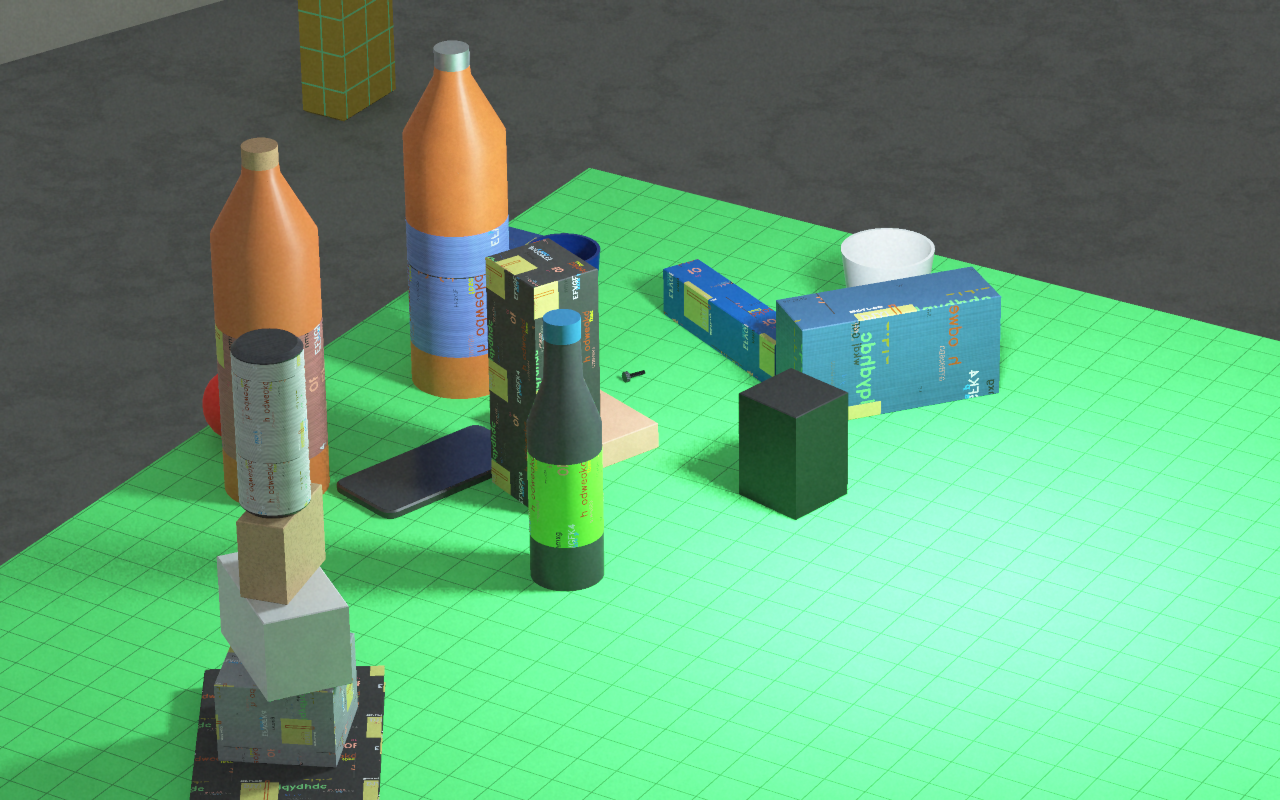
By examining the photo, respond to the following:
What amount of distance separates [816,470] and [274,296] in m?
0.47

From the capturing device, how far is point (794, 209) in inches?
251.47

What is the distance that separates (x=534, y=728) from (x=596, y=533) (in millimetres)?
232

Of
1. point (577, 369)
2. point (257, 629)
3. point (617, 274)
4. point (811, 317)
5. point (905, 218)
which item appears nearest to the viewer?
point (257, 629)

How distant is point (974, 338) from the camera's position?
4.18 m

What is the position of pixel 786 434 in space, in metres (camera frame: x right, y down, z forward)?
(0.120, 0.028, 3.993)

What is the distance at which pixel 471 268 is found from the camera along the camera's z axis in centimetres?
416.6

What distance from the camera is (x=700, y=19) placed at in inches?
273.68

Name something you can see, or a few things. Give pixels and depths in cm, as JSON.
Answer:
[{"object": "bottle", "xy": [452, 225], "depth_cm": 414.5}]

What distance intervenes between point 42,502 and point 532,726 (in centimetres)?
206.4

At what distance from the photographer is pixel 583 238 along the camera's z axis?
425.2 centimetres

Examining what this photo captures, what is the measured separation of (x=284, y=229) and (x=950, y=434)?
2.004 ft

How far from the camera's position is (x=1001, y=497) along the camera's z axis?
4053 mm

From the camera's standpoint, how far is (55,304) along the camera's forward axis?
616.7cm

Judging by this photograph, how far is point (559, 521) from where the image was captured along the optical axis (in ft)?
12.77

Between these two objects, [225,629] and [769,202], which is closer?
[225,629]

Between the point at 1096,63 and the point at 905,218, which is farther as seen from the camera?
the point at 1096,63

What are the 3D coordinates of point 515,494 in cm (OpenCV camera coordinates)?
(-10.3, 7.8, 405.8)
